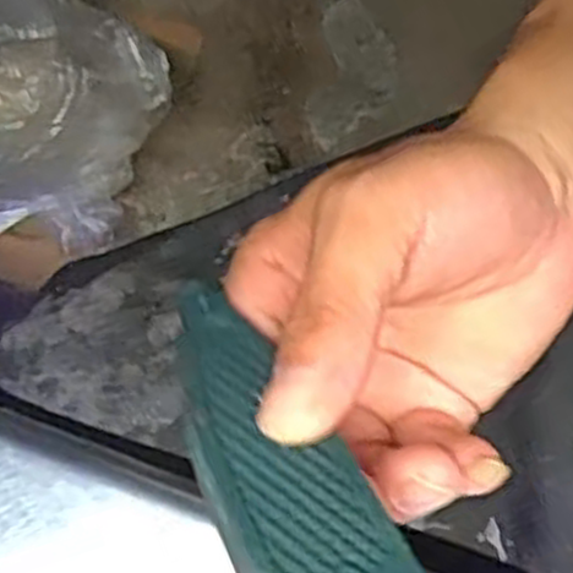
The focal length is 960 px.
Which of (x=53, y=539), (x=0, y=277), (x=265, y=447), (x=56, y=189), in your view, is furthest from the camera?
(x=0, y=277)

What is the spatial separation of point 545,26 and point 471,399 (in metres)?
0.116

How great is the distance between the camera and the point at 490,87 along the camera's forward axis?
0.284m

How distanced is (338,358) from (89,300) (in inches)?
7.96

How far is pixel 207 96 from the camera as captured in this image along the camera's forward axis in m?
1.240

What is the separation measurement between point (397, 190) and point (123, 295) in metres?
0.188

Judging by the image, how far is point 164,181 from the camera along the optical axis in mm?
1191

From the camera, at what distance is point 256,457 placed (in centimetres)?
22.0

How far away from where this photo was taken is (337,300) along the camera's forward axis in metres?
0.227

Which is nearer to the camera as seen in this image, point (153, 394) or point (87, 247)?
point (153, 394)

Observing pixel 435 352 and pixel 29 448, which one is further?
pixel 29 448

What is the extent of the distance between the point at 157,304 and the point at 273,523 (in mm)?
190

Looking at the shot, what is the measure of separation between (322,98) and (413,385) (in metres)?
0.929

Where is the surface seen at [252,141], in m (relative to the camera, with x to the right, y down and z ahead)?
(-0.042, -0.180, 1.190)

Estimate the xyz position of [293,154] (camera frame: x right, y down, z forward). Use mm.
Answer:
(8, -163, 1188)

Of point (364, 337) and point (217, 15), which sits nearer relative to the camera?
point (364, 337)

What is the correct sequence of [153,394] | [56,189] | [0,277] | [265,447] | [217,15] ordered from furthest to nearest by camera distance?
[217,15], [0,277], [56,189], [153,394], [265,447]

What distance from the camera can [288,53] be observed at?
1.256 meters

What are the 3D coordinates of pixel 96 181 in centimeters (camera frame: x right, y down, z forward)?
(-21.0, -11.6, 106.2)

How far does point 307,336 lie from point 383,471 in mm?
39

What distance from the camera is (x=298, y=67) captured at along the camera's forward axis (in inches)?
50.22

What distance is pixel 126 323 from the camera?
15.09 inches

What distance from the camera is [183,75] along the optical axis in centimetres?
120.6
